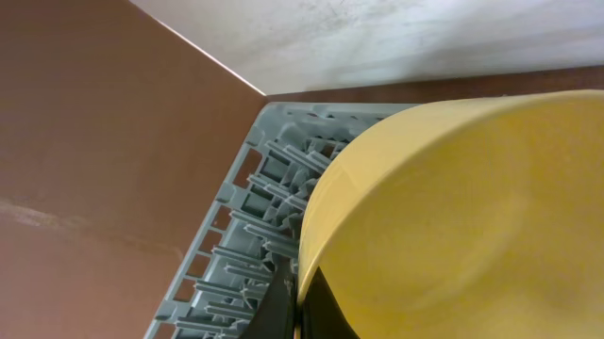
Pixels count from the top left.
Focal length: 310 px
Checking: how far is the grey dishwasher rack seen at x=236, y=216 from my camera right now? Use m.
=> 0.443m
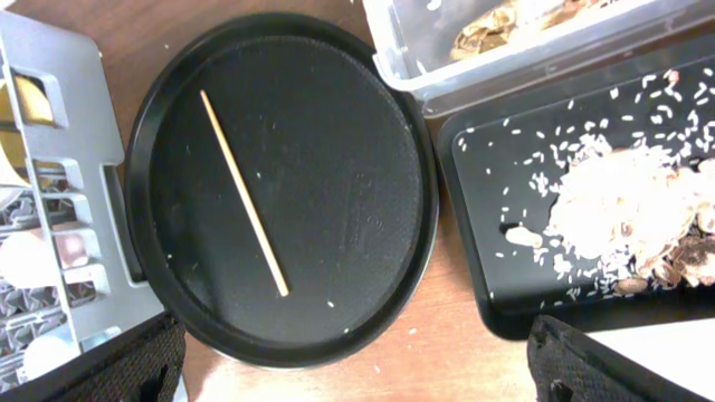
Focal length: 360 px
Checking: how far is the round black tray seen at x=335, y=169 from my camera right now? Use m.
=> 0.360m
